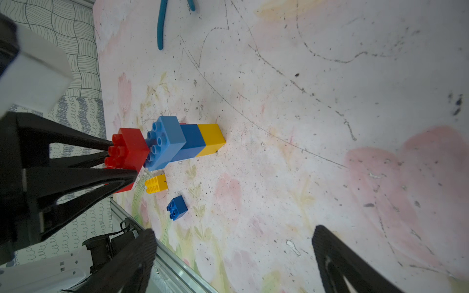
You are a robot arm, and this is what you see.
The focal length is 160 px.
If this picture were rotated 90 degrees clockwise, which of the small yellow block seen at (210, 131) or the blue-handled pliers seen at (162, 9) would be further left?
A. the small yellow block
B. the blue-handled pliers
A
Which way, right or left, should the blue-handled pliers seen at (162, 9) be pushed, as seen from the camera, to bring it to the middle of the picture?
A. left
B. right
B
